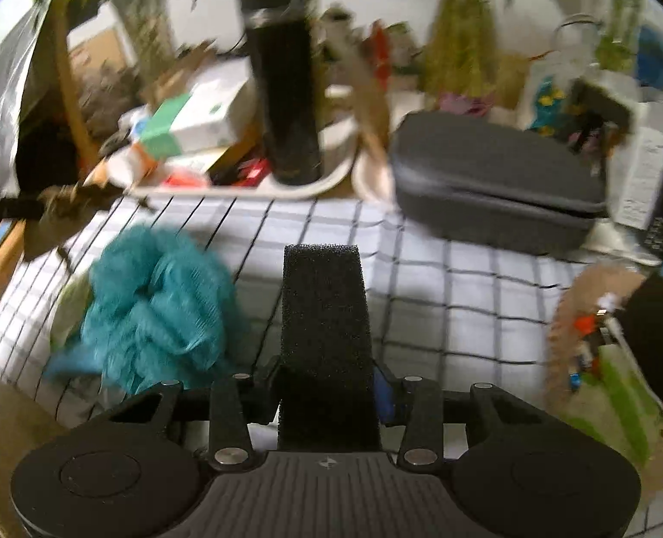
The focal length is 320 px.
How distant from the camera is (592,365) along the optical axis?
0.19 meters

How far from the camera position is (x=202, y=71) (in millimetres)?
432

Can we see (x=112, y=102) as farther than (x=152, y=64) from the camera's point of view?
Yes

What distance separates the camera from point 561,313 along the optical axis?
21.4 cm

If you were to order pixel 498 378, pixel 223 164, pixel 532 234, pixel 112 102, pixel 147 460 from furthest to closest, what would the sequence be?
pixel 112 102 > pixel 223 164 > pixel 532 234 > pixel 498 378 > pixel 147 460

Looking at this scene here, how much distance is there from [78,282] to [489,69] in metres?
0.54

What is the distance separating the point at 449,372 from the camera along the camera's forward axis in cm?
21.6

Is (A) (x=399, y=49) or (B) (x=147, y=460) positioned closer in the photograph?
(B) (x=147, y=460)

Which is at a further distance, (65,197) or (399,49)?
(399,49)

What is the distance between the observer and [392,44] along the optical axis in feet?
1.86

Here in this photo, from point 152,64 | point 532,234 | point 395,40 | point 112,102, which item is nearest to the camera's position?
point 532,234

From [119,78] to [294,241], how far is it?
106.1 cm

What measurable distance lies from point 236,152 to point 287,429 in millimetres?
339

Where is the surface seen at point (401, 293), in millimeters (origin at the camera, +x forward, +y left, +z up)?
(259, -57, -20)

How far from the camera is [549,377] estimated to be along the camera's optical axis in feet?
0.64

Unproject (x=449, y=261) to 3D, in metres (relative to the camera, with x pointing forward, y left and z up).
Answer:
(0.275, -0.105, 0.007)

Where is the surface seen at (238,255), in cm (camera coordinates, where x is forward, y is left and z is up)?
(29.9, 8.9, 1.4)

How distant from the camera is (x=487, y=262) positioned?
0.27m

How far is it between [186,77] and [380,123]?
34.5 cm

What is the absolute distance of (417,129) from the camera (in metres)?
0.28

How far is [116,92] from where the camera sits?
795 mm

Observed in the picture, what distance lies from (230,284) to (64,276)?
0.30m

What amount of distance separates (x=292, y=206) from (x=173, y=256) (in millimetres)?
172
